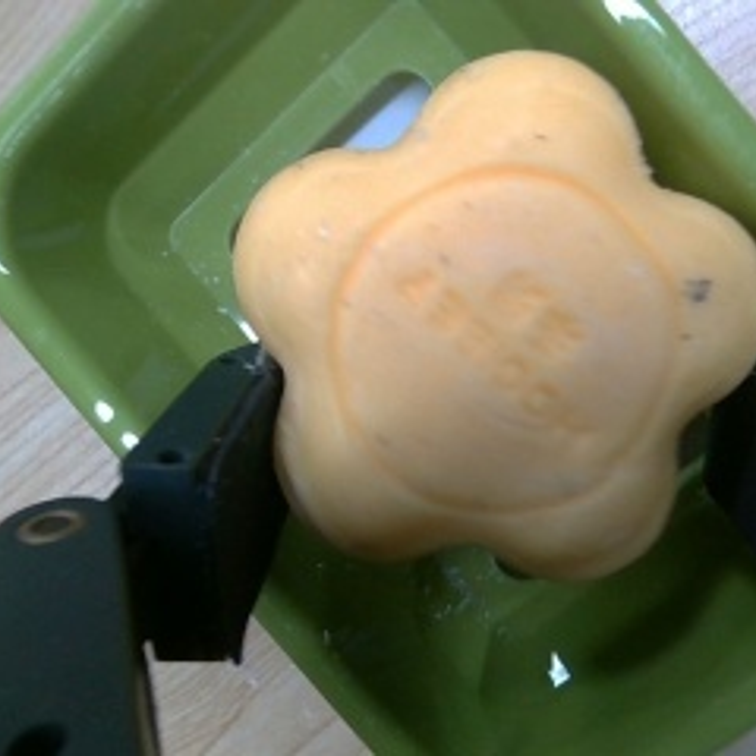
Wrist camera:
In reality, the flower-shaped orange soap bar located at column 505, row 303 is 2.1 inches wide.
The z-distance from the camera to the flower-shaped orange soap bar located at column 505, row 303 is 2.5 inches.
